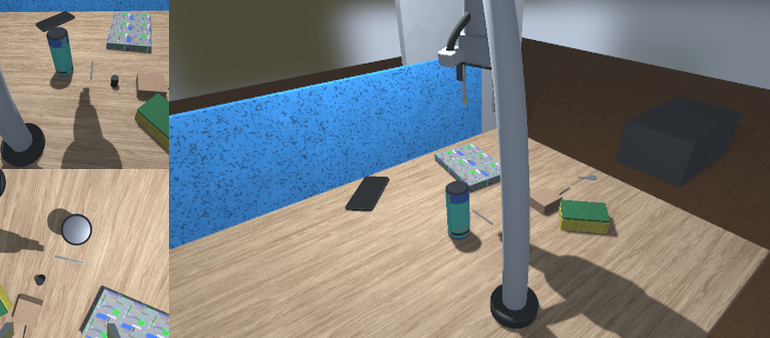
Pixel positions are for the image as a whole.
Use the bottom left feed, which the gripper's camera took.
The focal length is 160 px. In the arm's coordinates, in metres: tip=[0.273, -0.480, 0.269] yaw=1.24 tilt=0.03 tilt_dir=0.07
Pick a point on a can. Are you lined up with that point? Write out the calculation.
Can: at (76, 229)
Going straight down, the gripper lands at: (68, 254)
Offset right in the picture ≈ 0.016 m
Offset up in the picture ≈ 0.066 m
Picture right, in the arm's axes = (cos(yaw), sin(yaw)) = (cos(1.24), sin(1.24)) = (0.325, 0.946)
Picture up, in the arm's axes = (-sin(yaw), cos(yaw)) = (-0.946, 0.325)
Move = offset right * picture right + offset up * picture up = 0.016 * (0.325, 0.946) + 0.066 * (-0.946, 0.325) = (-0.057, 0.037) m
Target = tip + move = (0.273, -0.480) + (-0.057, 0.037) = (0.216, -0.443) m
Distance to move = sqrt((-0.057)^2 + 0.037^2) = 0.068 m
Lined up (within 0.02 m)? 0.068 >= 0.02, so no
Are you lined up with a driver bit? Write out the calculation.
Driver bit: at (68, 259)
Going straight down, the gripper lands at: (68, 254)
Offset right in the picture ≈ 0.000 m
Offset up in the picture ≈ -0.013 m
Picture right, in the arm's axes = (cos(yaw), sin(yaw)) = (cos(1.24), sin(1.24)) = (0.325, 0.946)
Picture up, in the arm's axes = (-sin(yaw), cos(yaw)) = (-0.946, 0.325)
Move = offset right * picture right + offset up * picture up = 0.000 * (0.325, 0.946) + (-0.013) * (-0.946, 0.325) = (0.012, -0.004) m
Target = tip + move = (0.273, -0.480) + (0.012, -0.004) = (0.285, -0.484) m
Distance to move = sqrt(0.012^2 + (-0.004)^2) = 0.013 m
Lined up (within 0.02 m)? 0.013 < 0.02, so yes
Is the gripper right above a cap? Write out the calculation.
Cap: at (40, 280)
Going straight down, the gripper lands at: (68, 254)
Offset right in the picture ≈ -0.068 m
Offset up in the picture ≈ -0.058 m
Picture right, in the arm's axes = (cos(yaw), sin(yaw)) = (cos(1.24), sin(1.24)) = (0.325, 0.946)
Picture up, in the arm's axes = (-sin(yaw), cos(yaw)) = (-0.946, 0.325)
Move = offset right * picture right + offset up * picture up = -0.068 * (0.325, 0.946) + (-0.058) * (-0.946, 0.325) = (0.033, -0.083) m
Target = tip + move = (0.273, -0.480) + (0.033, -0.083) = (0.306, -0.563) m
Distance to move = sqrt(0.033^2 + (-0.083)^2) = 0.089 m
Lined up (within 0.02 m)? 0.089 >= 0.02, so no
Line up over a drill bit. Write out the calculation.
Drill bit: at (24, 331)
Going straight down, the gripper lands at: (68, 254)
Offset right in the picture ≈ -0.122 m
Offset up in the picture ≈ -0.214 m
Picture right, in the arm's axes = (cos(yaw), sin(yaw)) = (cos(1.24), sin(1.24)) = (0.325, 0.946)
Picture up, in the arm's axes = (-sin(yaw), cos(yaw)) = (-0.946, 0.325)
Move = offset right * picture right + offset up * picture up = -0.122 * (0.325, 0.946) + (-0.214) * (-0.946, 0.325) = (0.163, -0.185) m
Target = tip + move = (0.273, -0.480) + (0.163, -0.185) = (0.436, -0.665) m
Distance to move = sqrt(0.163^2 + (-0.185)^2) = 0.247 m
Lined up before the move (within 0.02 m)? 0.247 >= 0.02, so no
